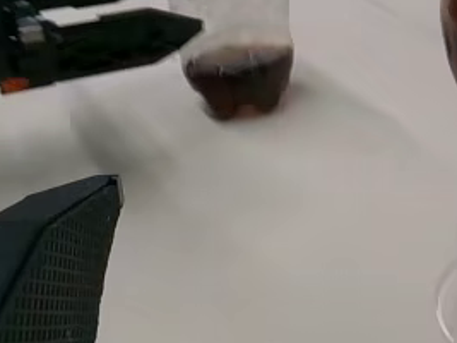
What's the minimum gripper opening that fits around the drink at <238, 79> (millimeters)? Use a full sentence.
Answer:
The real-world width of the drink at <238, 79> is close to 60 millimeters.
